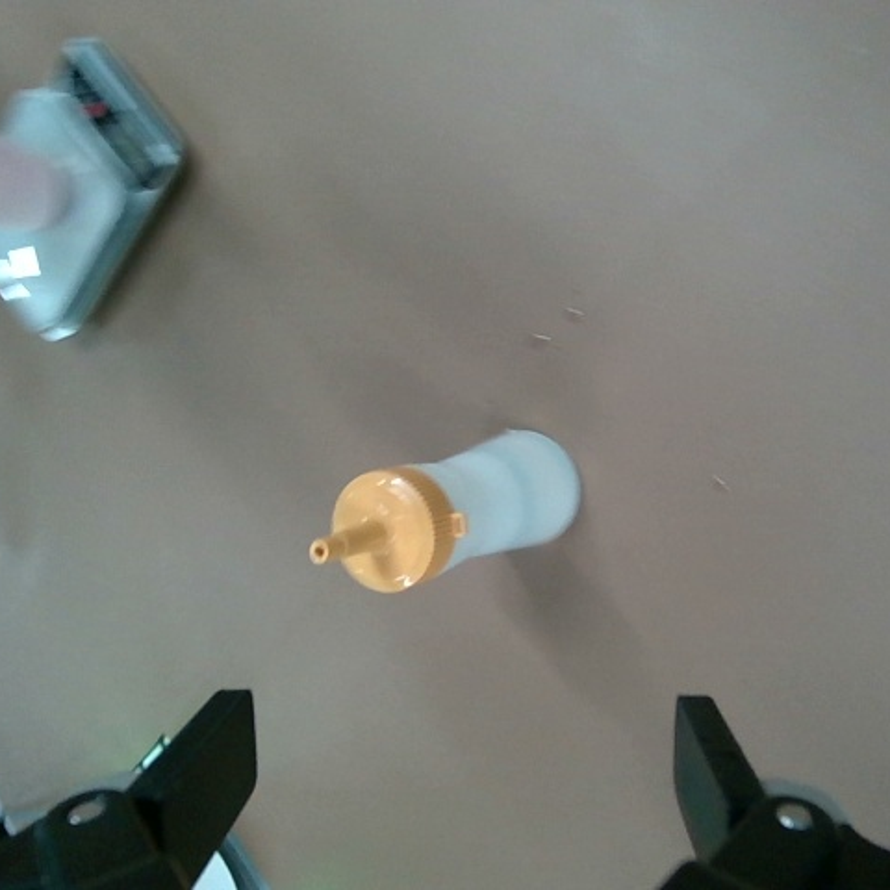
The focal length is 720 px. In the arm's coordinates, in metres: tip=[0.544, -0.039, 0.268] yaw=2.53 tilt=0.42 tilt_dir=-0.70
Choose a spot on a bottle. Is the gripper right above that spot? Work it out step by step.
Bottle: pixel (412, 520)
Spot straight below the gripper: (687, 516)
Gap right in the picture ≈ -0.084 m
Gap up in the picture ≈ 0.019 m
Picture right, in the arm's axes = (cos(yaw), sin(yaw)) = (cos(2.53), sin(2.53)) = (-0.819, 0.574)
Picture up, in the arm's axes = (-sin(yaw), cos(yaw)) = (-0.574, -0.819)
Move = gap right × picture right + gap up × picture up = -0.084 × (-0.819, 0.574) + 0.019 × (-0.574, -0.819) = (0.058, -0.064) m
Goal = tip + move = (0.544, -0.039) + (0.058, -0.064) = (0.602, -0.103) m
Distance to move = √(0.058² + (-0.064)²) = 0.086 m
Lined up (within 0.02 m)? 0.086 ≥ 0.02, so no
